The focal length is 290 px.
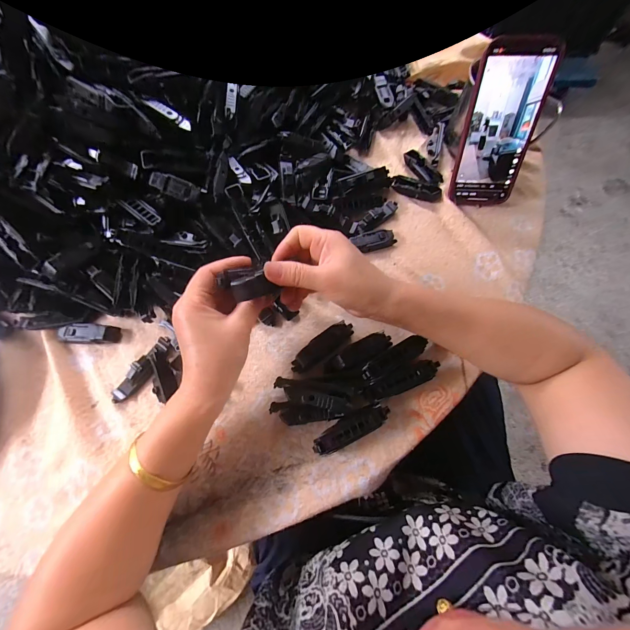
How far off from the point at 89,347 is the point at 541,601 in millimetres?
453

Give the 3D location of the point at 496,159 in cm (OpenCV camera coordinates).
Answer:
(21.4, -18.3, 33.5)

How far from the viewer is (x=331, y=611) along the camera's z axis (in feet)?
0.659

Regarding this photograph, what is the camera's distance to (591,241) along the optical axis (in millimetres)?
911

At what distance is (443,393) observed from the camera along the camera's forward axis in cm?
30.7

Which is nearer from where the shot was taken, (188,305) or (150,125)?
(188,305)

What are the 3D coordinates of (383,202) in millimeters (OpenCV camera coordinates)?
(89, -146, 373)

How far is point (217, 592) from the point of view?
28.95 inches

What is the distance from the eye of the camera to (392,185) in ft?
1.266

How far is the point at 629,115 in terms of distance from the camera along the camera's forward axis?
881 mm

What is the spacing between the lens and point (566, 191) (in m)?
0.939

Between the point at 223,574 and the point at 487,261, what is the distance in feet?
3.121

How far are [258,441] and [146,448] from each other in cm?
10.5

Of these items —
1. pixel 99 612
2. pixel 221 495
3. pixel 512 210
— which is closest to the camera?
pixel 99 612

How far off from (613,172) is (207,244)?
4.259ft

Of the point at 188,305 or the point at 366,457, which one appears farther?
the point at 366,457

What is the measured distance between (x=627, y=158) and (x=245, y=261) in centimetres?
129.4

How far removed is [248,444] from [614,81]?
1.465m

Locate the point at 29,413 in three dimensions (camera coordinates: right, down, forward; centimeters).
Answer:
(-30.1, 10.4, 30.6)

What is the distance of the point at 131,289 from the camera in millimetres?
318

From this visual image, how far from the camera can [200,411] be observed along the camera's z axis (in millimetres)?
227

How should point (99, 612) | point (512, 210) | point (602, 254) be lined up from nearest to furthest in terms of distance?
1. point (99, 612)
2. point (512, 210)
3. point (602, 254)

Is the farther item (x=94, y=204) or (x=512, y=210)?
(x=512, y=210)
